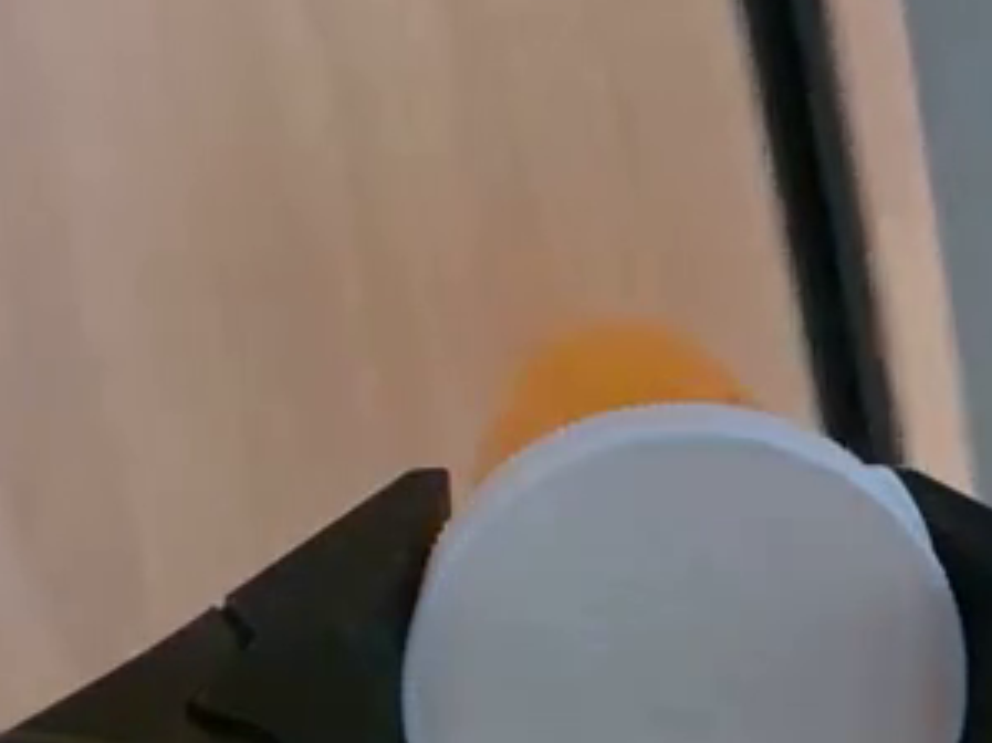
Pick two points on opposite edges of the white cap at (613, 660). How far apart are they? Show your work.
Physical span ≈ 4.3 cm
Endpoints: (409, 660), (960, 660)
Apparent span = 960 − 409 = 551 px
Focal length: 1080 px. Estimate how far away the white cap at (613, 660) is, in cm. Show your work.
Depth = focal length × physical span ÷ apparent span = 1080 × 4.3 ÷ 551 = 8.4 cm
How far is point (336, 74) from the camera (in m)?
0.16
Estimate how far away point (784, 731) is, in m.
0.08
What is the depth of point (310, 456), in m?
0.17
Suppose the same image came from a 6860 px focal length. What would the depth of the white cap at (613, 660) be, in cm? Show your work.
Depth = focal length × physical span ÷ apparent span = 6860 × 4.3 ÷ 551 = 53.5 cm
